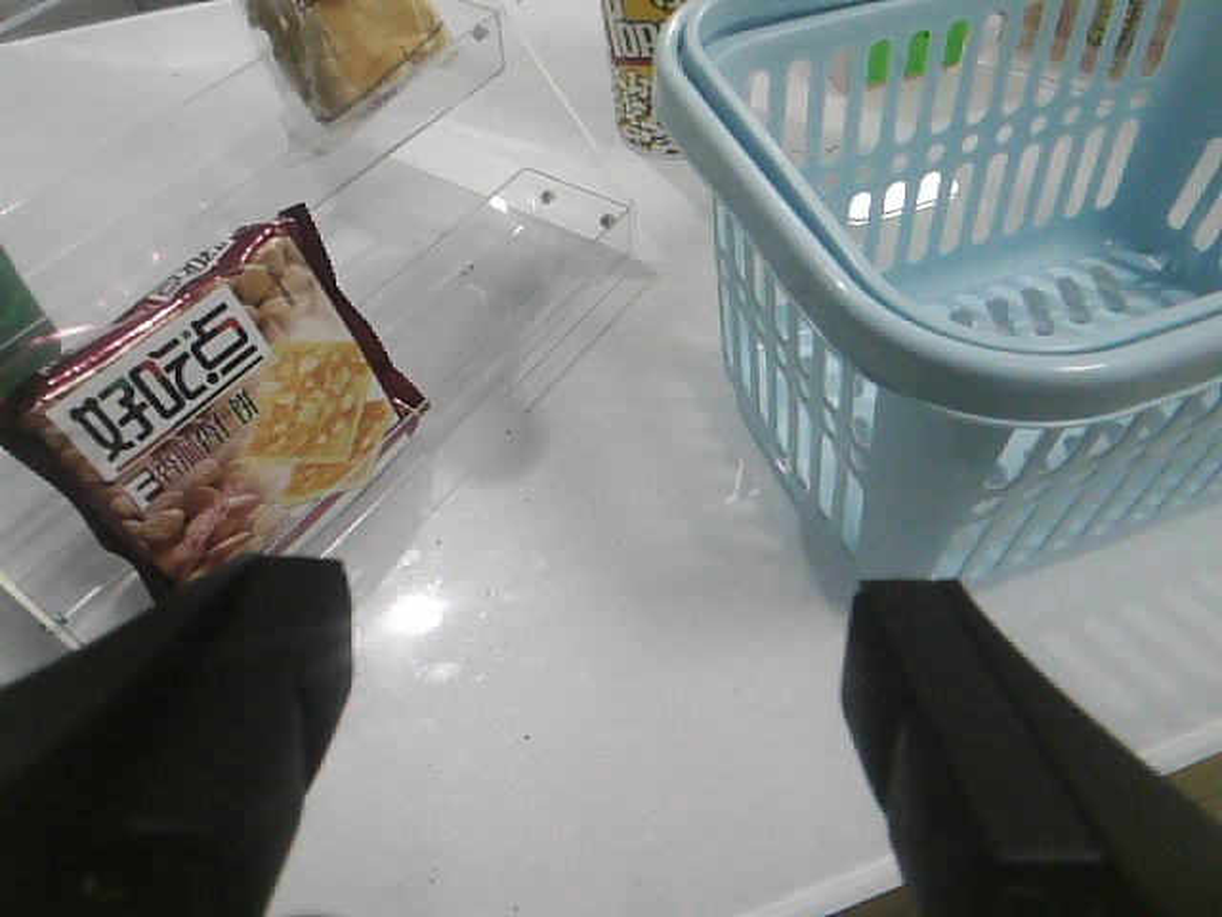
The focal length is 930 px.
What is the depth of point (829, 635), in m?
0.392
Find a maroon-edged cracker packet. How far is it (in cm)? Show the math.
Pixel: (239, 402)
Opposite edges: (84, 515), (357, 315)
Span in the image = √((357 − 84)² + (515 − 315)²) = 338 px
Real span ≈ 13.6 cm
Depth = focal length × real span / span in the image = 930 × 13.6 / 338 = 37.4 cm
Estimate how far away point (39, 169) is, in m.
0.649
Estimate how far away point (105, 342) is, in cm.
34.7
